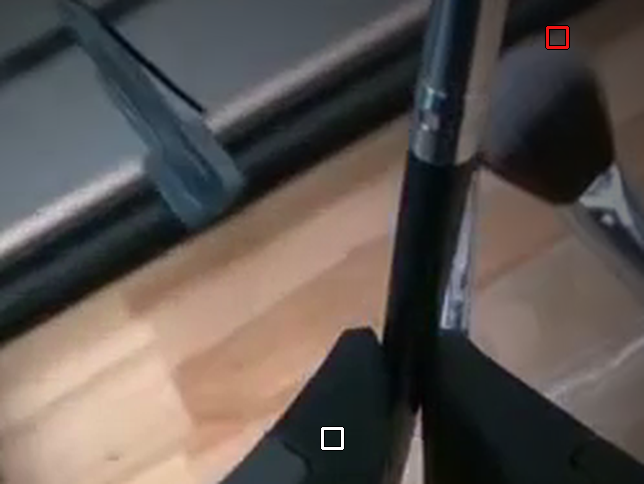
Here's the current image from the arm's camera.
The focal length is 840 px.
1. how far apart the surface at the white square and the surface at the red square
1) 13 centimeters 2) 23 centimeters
2
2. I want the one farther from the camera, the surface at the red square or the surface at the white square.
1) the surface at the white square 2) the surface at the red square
2
